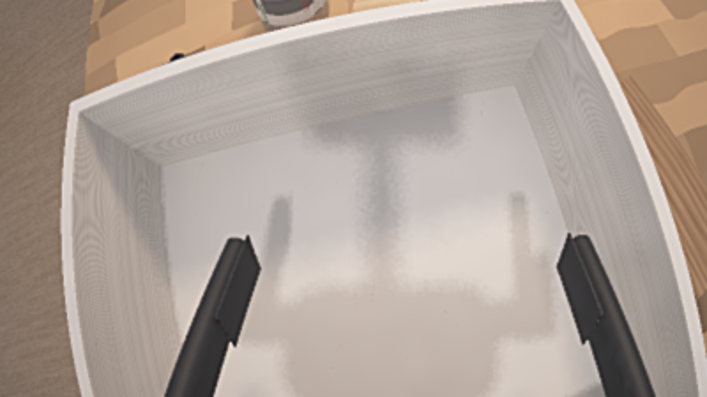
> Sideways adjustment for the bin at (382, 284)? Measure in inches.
0.5 inches to the left
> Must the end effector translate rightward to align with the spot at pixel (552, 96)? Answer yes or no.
yes
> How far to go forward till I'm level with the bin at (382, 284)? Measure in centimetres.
2.8 centimetres
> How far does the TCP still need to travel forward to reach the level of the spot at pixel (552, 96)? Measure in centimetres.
7.6 centimetres
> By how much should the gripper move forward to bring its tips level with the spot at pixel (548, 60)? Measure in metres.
0.080 metres
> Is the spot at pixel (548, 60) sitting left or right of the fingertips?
right
